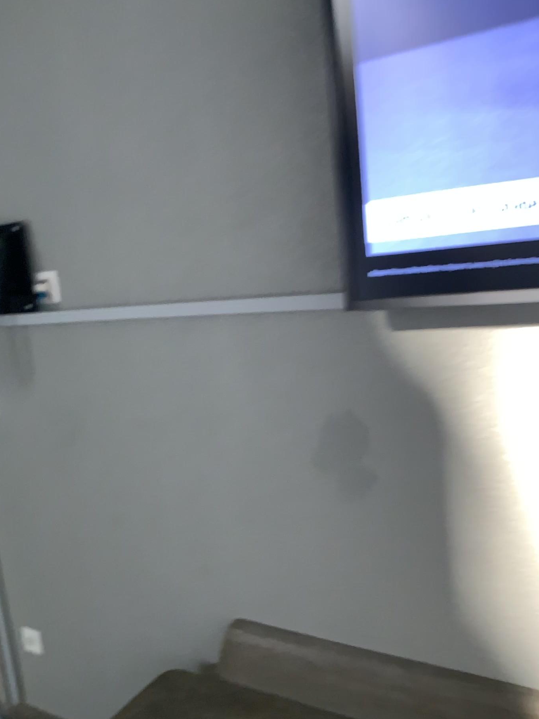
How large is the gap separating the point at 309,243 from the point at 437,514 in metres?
0.62

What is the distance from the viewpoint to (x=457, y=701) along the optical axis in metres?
1.34

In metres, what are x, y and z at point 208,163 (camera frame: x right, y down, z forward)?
(-0.14, -0.44, 1.44)

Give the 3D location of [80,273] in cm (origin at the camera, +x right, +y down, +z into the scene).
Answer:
(-51, -23, 172)

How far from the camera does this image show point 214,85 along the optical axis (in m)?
1.40

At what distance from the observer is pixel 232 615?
1675 millimetres

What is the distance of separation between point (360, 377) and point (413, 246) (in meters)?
0.32

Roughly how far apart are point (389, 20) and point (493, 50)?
0.63 feet

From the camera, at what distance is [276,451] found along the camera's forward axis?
59.0 inches

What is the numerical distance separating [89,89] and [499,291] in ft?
3.67

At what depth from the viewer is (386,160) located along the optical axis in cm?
116

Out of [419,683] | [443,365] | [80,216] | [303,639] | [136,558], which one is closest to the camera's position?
[443,365]

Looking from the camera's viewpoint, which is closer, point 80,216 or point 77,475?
point 80,216

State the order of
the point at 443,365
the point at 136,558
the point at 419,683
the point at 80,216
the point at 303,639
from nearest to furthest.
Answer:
the point at 443,365 → the point at 419,683 → the point at 303,639 → the point at 80,216 → the point at 136,558

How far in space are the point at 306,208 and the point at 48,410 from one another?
3.39ft

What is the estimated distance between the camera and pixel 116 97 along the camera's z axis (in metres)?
1.54

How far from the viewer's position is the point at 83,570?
1.96 metres

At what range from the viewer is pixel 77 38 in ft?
5.14

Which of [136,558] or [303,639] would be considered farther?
[136,558]

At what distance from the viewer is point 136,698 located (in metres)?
1.65

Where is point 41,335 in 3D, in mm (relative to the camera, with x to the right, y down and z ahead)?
(-656, -69, 1853)

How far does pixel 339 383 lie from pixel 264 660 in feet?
2.40

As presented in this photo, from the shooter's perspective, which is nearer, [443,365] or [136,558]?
[443,365]
